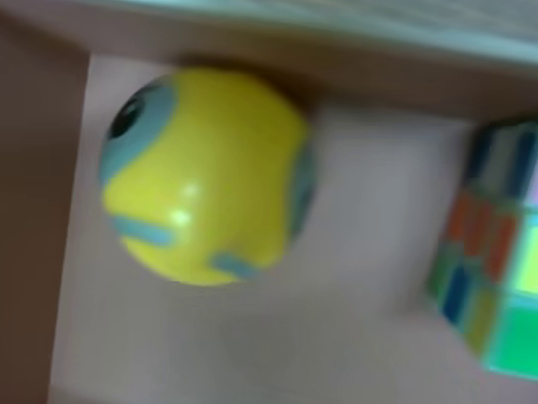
- How wide is the yellow ball at (207, 162), so I know how far to open the claw?
- 5.3 cm.
- Depth estimate for the yellow ball at (207, 162), please.
- 11.5 cm.
